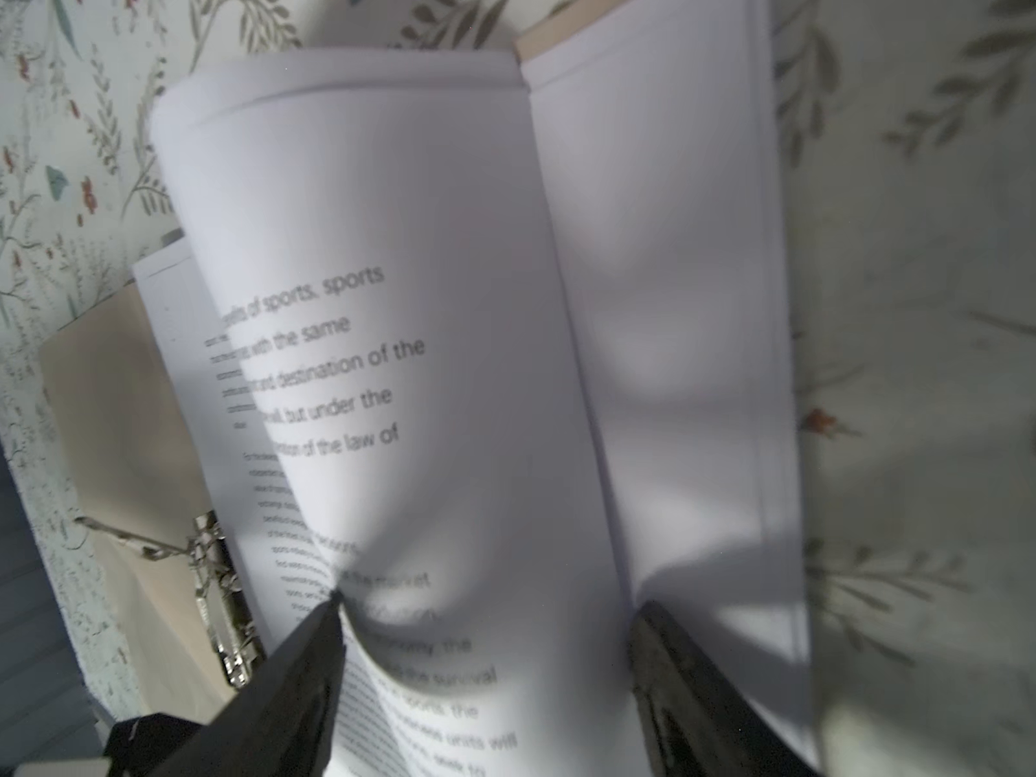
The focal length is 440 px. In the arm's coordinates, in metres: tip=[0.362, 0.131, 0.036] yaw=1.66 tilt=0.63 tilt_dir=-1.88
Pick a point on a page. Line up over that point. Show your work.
Page: at (651, 92)
Spot straight below the gripper: (485, 627)
Offset right in the picture: about 0.022 m
Offset up in the picture: about 0.098 m
Picture right, in the arm's axes = (cos(yaw), sin(yaw)) = (cos(1.66), sin(1.66)) = (-0.089, 0.996)
Picture up, in the arm's axes = (-sin(yaw), cos(yaw)) = (-0.996, -0.089)
Move = offset right * picture right + offset up * picture up = 0.022 * (-0.089, 0.996) + 0.098 * (-0.996, -0.089) = (-0.100, 0.013) m
Goal = tip + move = (0.362, 0.131) + (-0.100, 0.013) = (0.262, 0.144) m
Length of the move = sqrt((-0.100)^2 + 0.013^2) = 0.101 m
Lined up to begin with (within 0.02 m)? 0.101 >= 0.02, so no
